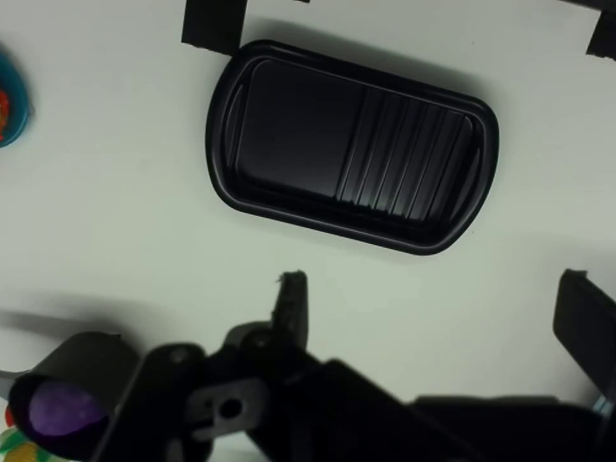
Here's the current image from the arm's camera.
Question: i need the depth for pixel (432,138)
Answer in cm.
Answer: 42.9 centimetres

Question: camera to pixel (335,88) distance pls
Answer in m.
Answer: 0.419 metres

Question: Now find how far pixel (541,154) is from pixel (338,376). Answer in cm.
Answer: 41.1 centimetres

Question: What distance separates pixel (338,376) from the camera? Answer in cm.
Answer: 9.4 centimetres

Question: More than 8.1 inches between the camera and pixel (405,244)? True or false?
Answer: True

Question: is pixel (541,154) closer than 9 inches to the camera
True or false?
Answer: False

